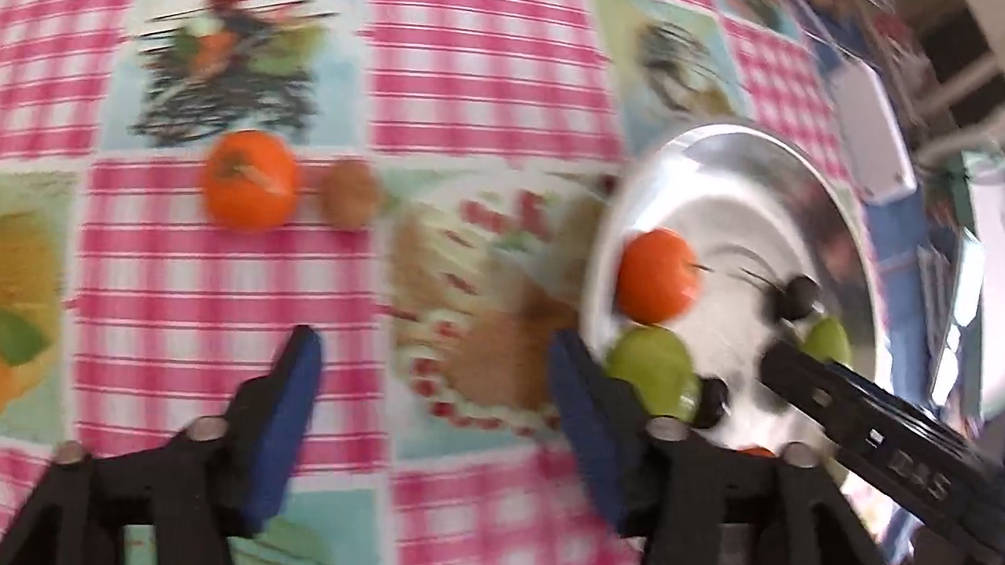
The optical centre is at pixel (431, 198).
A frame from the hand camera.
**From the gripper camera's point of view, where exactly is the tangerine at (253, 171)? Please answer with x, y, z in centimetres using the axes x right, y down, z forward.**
[-5.9, -1.4, 15.1]

